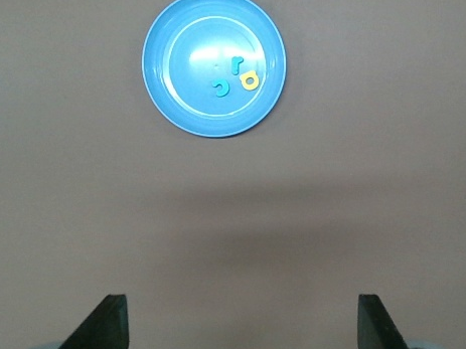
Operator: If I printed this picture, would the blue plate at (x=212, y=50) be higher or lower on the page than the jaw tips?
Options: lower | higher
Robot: higher
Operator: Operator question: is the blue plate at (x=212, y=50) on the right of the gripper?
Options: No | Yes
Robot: No
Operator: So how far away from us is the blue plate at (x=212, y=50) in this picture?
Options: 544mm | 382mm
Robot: 544mm
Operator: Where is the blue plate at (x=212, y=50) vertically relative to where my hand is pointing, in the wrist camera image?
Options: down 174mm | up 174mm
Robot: up 174mm
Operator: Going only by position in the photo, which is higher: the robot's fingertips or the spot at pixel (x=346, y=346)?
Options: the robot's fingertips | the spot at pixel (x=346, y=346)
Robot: the robot's fingertips
